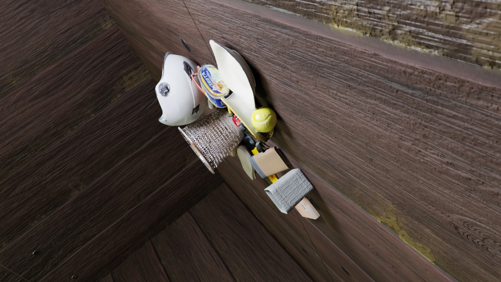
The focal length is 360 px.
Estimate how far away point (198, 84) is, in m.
1.15
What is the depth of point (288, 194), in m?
1.04
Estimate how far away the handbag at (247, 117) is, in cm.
103.9
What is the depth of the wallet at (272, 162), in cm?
114.0
